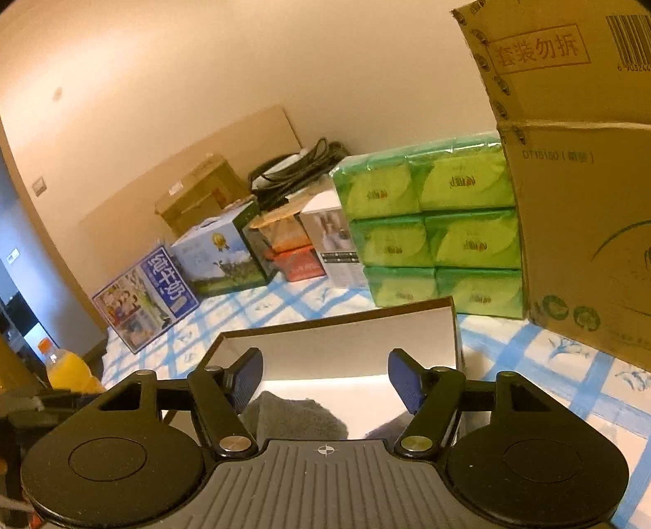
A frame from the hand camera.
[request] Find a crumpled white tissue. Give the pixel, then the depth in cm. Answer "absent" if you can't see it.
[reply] absent
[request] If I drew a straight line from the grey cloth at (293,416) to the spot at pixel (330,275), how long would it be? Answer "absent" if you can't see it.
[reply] About 34.9 cm.
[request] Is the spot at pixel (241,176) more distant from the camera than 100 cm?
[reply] yep
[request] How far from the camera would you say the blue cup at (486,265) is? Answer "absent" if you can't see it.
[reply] absent
